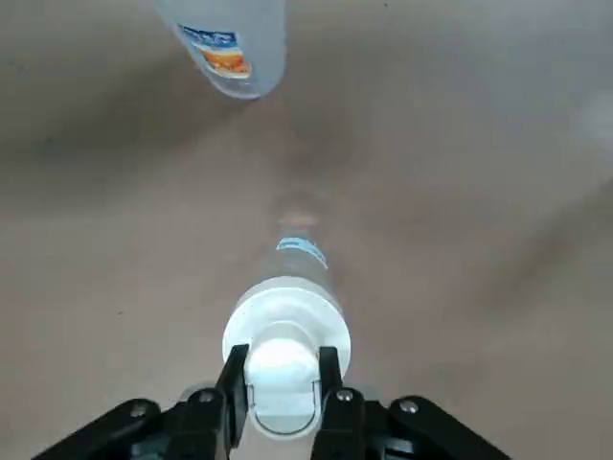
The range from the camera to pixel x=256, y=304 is 0.174 m.
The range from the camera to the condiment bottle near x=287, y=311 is 0.172 m.
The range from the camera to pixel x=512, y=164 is 0.429 m.
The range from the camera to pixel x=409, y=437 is 0.094 m.
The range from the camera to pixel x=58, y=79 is 0.398 m.
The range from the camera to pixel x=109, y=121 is 0.405 m.
